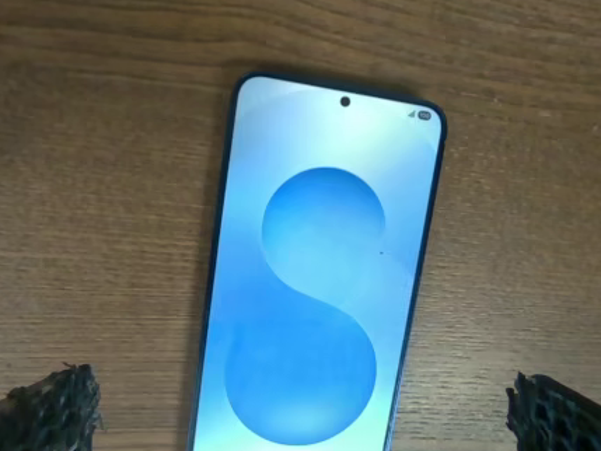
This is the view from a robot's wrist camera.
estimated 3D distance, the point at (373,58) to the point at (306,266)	79 mm
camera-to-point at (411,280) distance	168 mm
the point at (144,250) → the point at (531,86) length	158 mm
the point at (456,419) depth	186 mm
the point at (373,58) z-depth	165 mm
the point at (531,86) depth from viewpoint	174 mm
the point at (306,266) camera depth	162 mm
